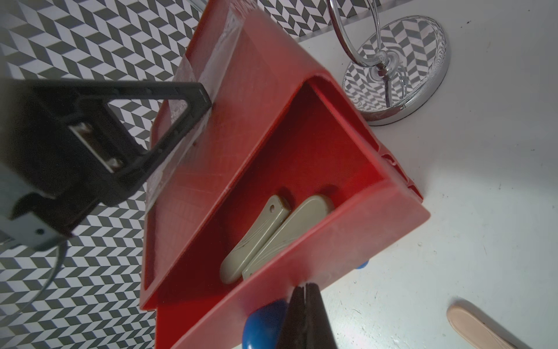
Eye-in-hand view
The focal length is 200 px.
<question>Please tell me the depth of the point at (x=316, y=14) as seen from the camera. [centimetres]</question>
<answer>41.8</answer>
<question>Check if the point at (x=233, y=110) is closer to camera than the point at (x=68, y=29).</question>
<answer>Yes.</answer>
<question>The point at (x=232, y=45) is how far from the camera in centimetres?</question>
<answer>13.3</answer>
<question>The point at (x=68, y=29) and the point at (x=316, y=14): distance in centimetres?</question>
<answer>51.8</answer>
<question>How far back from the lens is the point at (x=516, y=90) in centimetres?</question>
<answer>20.4</answer>
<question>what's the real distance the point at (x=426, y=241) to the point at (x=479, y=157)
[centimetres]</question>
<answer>10.1</answer>
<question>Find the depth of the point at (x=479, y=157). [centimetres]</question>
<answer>20.7</answer>
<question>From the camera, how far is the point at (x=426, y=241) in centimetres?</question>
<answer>21.7</answer>
